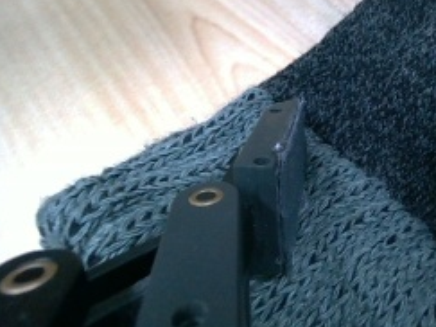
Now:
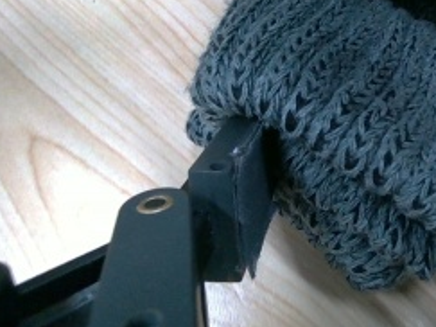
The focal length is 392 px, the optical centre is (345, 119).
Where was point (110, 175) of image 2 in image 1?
[255, 47]
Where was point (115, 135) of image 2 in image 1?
[257, 20]
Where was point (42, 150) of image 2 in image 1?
[202, 26]
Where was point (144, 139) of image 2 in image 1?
[280, 24]
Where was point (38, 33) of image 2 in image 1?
out of view
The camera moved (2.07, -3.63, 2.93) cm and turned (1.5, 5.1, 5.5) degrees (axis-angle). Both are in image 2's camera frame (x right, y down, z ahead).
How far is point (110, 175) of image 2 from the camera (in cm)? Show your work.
Same point in image 1: (255, 47)
Lens distortion: small
Without the rotation = (255, 47) rotated by (-1.5, -5.1, -5.5) degrees = (212, 67)
Disparity in y = 67 - 175 = -108 px
Pixels from centre = 67 - 119 = -52 px
Depth = (focal length * move down - pixels from centre * move ahead) / disparity = (392 * (-3.63) - (-52) * 2.93) / (-108) = (-1422.96 - (-152.36)) / (-108) = -1270.6 / (-108) = 11.8 cm
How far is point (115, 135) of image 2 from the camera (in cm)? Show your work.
Same point in image 1: (257, 20)
Lens distortion: small
Without the rotation = (257, 20) rotated by (-1.5, -5.1, -5.5) degrees = (211, 39)
Disparity in x = 211 - 115 = 96 px
Pixels from centre = 211 - 345 = -134 px
Depth = (focal length * move right - pixels from centre * move ahead) / disparity = (392 * 2.07 - (-134) * 2.93) / 96 = (811.44 - (-392.62)) / 96 = 1204.06 / 96 = 12.5 cm
